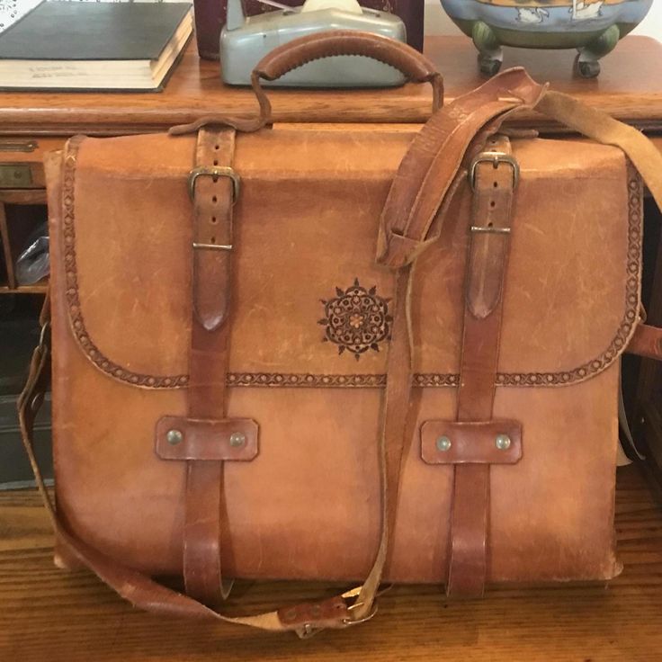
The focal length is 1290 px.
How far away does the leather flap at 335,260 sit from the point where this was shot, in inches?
36.0
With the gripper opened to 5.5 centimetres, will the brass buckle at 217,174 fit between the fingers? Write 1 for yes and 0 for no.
1
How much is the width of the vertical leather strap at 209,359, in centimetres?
2.6
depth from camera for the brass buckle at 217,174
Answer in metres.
0.891
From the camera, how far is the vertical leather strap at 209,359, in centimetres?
91.9
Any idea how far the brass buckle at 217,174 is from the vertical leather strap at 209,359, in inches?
5.2
